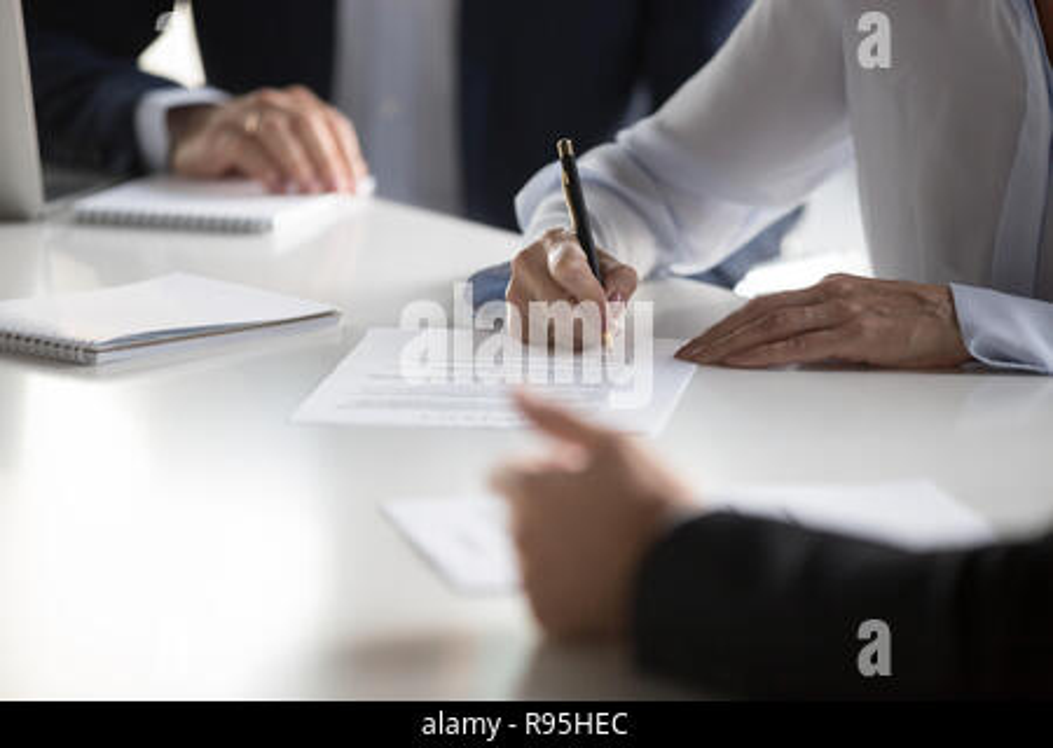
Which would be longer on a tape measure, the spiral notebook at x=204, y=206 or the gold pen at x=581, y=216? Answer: the spiral notebook
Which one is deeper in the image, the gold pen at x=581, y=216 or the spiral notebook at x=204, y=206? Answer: the spiral notebook
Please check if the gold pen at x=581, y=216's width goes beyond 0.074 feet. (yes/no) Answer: no
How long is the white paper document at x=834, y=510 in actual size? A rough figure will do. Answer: 1 foot
